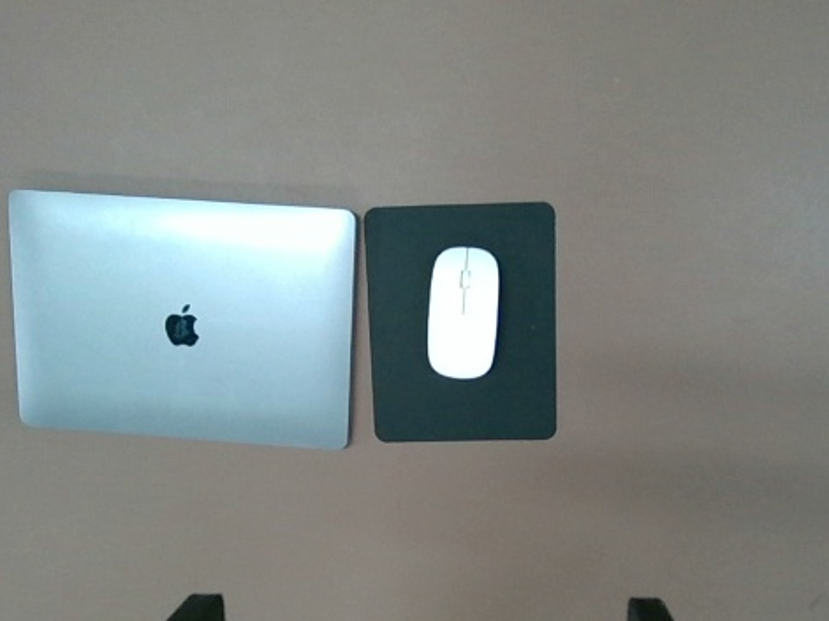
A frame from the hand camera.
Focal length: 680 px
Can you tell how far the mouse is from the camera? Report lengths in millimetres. roughly 584 millimetres
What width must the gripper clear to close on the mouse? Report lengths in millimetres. roughly 59 millimetres
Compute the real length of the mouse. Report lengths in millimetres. roughly 113 millimetres
